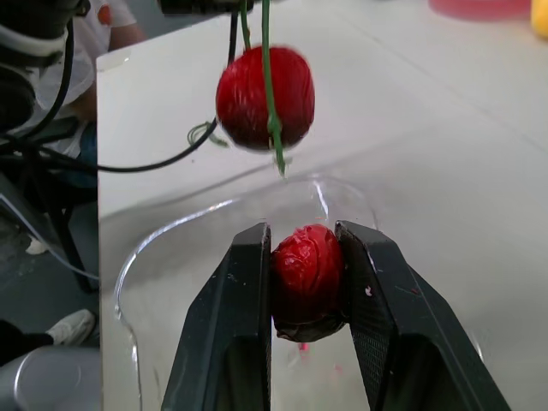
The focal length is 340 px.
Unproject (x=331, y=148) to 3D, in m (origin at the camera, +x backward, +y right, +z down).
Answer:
(-0.337, 0.058, -0.058)

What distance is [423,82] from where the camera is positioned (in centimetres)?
37.9

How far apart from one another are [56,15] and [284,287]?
0.248 metres

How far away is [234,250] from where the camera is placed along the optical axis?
0.076 metres

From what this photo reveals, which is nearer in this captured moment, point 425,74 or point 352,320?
point 352,320

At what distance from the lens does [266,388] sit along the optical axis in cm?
6.2

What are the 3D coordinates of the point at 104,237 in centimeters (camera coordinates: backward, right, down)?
(-32.5, -16.3, 3.1)

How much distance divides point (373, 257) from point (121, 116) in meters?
0.479

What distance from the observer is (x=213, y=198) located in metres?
0.326

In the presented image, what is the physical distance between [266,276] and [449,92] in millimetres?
375

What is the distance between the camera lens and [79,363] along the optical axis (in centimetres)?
41.7

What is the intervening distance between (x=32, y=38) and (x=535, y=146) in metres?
0.398

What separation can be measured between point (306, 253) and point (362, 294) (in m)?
0.016

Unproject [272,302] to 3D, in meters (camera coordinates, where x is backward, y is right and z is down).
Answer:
(-0.081, 0.000, 0.023)

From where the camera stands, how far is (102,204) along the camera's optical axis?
35.6cm

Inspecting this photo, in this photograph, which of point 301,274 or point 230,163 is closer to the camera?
point 301,274

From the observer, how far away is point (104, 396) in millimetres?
230

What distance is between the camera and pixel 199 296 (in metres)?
0.068

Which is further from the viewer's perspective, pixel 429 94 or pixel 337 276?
pixel 429 94

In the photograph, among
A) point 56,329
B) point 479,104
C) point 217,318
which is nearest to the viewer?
point 217,318

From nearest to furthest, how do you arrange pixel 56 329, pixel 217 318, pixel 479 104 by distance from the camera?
pixel 217 318 → pixel 479 104 → pixel 56 329

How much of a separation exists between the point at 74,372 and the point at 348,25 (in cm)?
60.1

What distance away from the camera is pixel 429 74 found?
0.389 m
